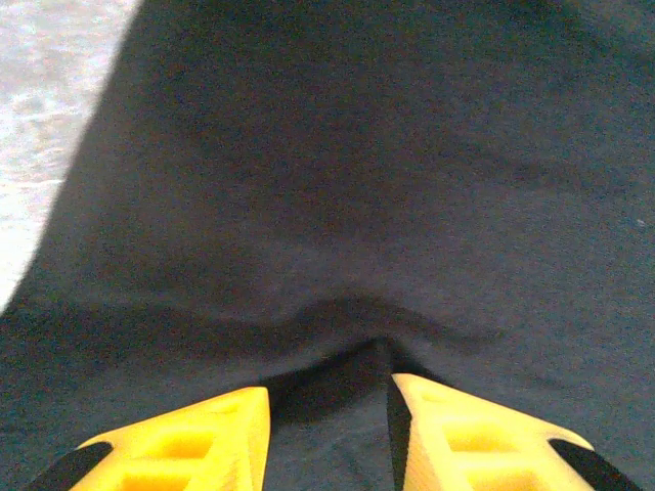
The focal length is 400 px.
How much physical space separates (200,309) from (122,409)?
0.133 feet

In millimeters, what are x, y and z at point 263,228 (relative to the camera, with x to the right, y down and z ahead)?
(-16, -5, 112)

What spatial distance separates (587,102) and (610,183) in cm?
2.7

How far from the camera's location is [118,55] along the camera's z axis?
0.09 m

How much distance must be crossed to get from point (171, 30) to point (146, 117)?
0.069ft

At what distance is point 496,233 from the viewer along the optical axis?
0.12 m

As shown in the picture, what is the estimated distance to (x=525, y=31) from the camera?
10.4 cm

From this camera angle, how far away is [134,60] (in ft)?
0.31

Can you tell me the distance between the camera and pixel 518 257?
12.7 centimetres

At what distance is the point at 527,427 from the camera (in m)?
0.07

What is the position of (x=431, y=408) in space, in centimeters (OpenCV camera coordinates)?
(2.0, 3.0, 7.4)

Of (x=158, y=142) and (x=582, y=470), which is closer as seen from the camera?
(x=582, y=470)

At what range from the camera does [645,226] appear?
12.9 cm

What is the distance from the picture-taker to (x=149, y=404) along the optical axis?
4.87 inches

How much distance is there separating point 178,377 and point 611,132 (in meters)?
0.15

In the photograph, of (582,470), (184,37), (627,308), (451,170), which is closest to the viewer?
(582,470)

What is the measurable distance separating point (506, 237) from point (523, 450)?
0.246 feet

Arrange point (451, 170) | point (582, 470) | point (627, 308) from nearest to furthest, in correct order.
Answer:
point (582, 470) → point (451, 170) → point (627, 308)

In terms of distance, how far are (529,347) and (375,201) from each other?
7.9 centimetres

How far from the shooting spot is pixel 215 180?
10.6 centimetres

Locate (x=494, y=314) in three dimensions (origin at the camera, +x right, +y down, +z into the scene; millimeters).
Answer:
(57, 23, 133)

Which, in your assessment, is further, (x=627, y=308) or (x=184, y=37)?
(x=627, y=308)

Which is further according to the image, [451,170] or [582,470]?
[451,170]
